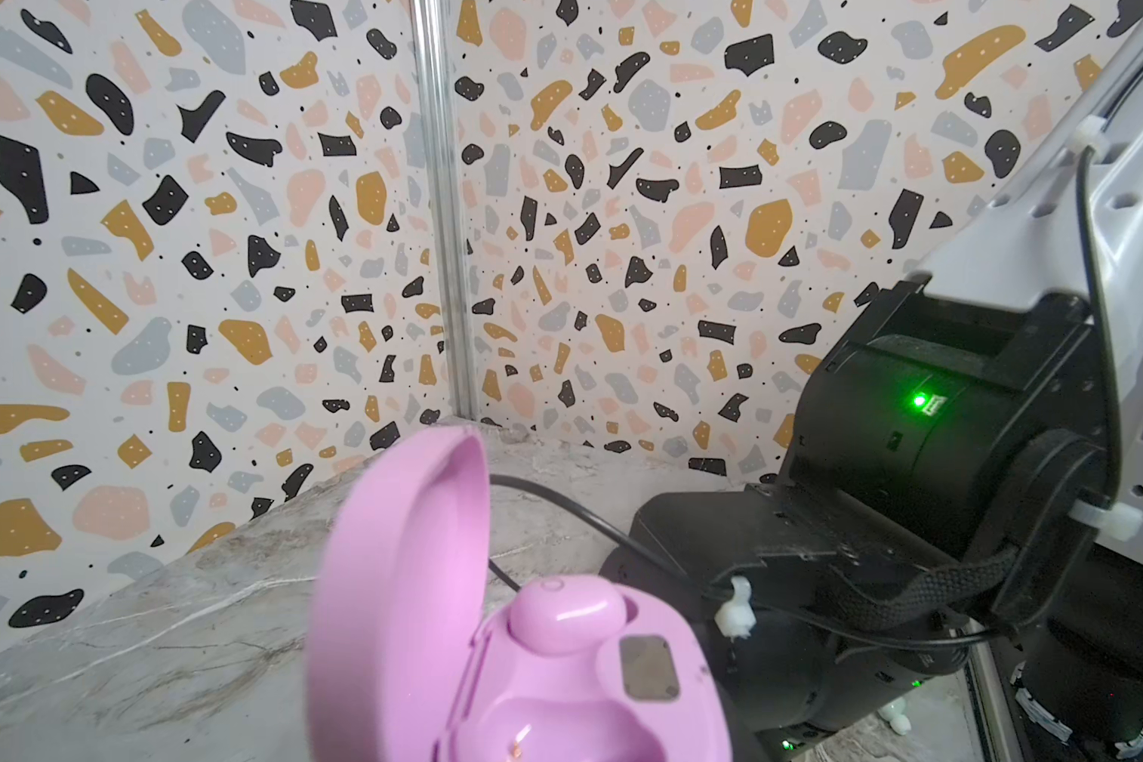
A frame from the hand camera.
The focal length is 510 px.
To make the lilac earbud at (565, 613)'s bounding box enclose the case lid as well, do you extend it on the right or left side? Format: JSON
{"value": "left"}
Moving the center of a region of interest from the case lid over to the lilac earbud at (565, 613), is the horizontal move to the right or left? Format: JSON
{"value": "right"}
